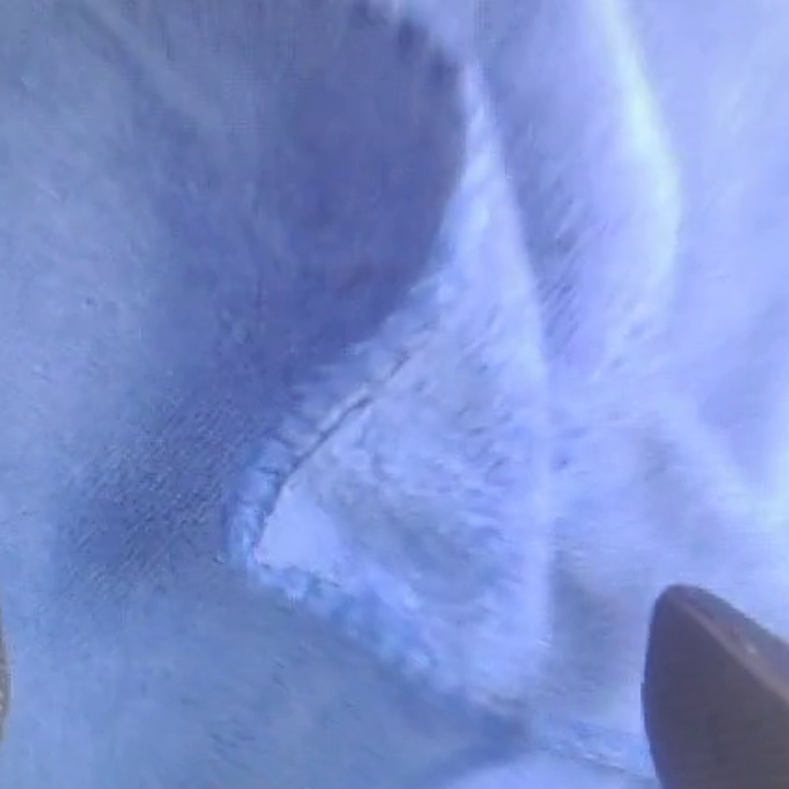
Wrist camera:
Distance, please: fingertips to the towel near (292, 370). Use centimeters. Round it.

4 cm

